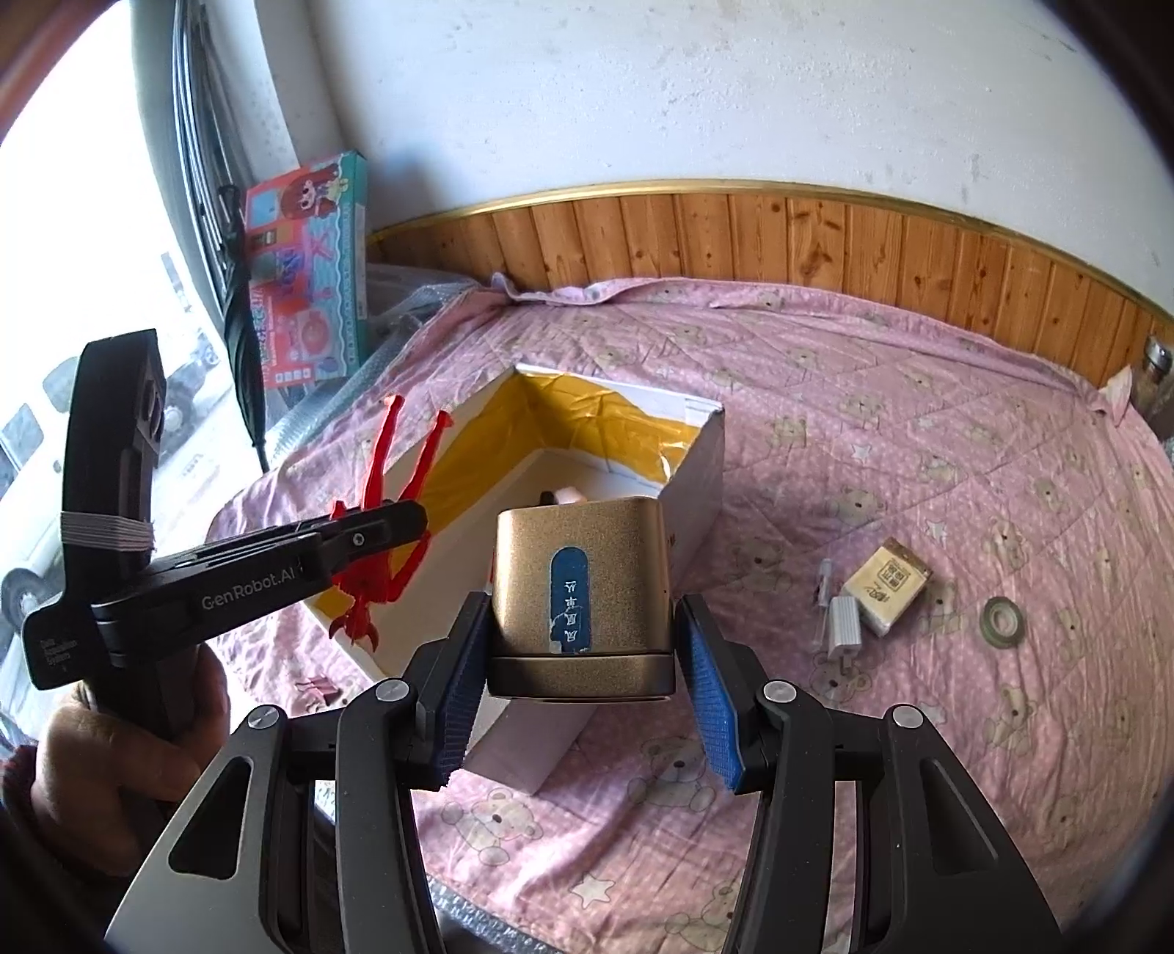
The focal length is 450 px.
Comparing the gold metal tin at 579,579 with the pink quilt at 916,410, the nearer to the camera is the gold metal tin.
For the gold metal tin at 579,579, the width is 0.044 m.
